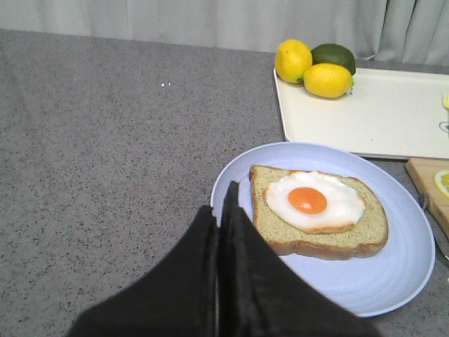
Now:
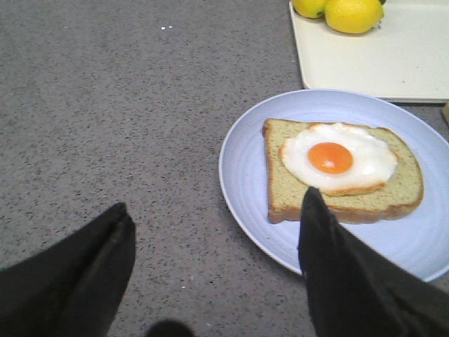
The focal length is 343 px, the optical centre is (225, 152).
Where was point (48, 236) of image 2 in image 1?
[52, 260]
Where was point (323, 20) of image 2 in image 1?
[302, 85]
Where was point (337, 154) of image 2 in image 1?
[313, 197]
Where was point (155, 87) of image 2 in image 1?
[154, 134]
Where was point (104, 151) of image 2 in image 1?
[107, 187]
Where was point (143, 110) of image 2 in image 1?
[143, 153]
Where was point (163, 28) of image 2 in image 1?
[162, 85]
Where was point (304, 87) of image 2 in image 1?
[286, 140]
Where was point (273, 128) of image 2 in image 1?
[259, 173]
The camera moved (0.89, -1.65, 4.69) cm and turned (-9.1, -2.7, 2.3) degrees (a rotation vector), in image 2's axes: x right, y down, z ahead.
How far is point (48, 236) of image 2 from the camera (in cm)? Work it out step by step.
Match in image 1: (52, 260)
Lens distortion: small
Without the rotation = (52, 260) rotated by (9.1, 2.7, -2.3) degrees = (81, 207)
Shift in x = 81 - 48 = 33 px
Pixels from centre = 81 - 225 = -144 px
Depth = (focal length · move right - pixels from centre · move ahead) / shift = (343 · 0.89 - (-144) · 4.69) / 33 = (305.27 - (-675.36)) / 33 = 980.63 / 33 = 29.7 cm
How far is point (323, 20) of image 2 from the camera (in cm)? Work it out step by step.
Match in image 1: (302, 85)
Lens distortion: small
Without the rotation = (302, 85) rotated by (9.1, 2.7, -2.3) degrees = (319, 21)
Shift in x = 319 - 323 = -4 px, too small to triangulate
Depth by eye ≈ 54.5 cm
